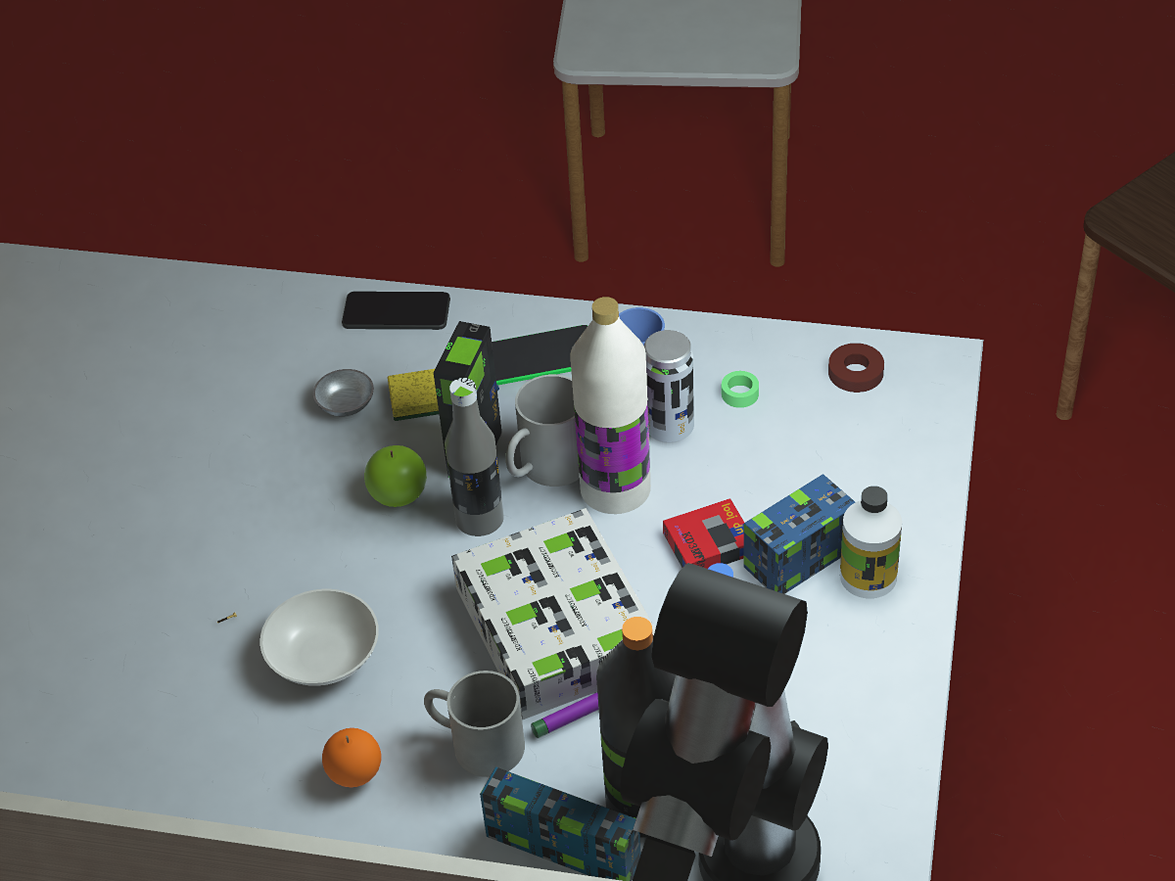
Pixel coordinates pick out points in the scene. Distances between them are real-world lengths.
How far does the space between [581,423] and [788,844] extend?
58.6 centimetres

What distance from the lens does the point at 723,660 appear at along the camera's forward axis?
1830mm

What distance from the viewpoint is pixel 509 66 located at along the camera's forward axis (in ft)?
15.05

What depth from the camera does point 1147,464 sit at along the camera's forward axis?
372.8 centimetres

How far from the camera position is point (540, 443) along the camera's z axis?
261.3 cm

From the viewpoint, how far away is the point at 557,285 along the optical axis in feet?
13.49

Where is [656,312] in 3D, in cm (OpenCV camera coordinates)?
(8.9, -16.4, 274.6)

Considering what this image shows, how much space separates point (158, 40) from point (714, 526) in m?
2.59

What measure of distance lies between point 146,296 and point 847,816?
1.24 metres

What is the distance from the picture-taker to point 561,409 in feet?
8.81

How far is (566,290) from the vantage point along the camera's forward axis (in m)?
4.10

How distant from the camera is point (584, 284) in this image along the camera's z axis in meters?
4.11

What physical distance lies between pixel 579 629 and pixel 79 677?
0.59 metres

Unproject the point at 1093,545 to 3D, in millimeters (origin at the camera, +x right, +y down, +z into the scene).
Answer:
(853, 178, 3610)

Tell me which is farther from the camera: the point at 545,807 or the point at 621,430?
the point at 621,430

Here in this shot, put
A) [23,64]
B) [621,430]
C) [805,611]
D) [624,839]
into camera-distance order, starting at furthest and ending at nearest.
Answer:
[23,64] → [621,430] → [624,839] → [805,611]

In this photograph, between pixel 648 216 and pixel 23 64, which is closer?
pixel 648 216
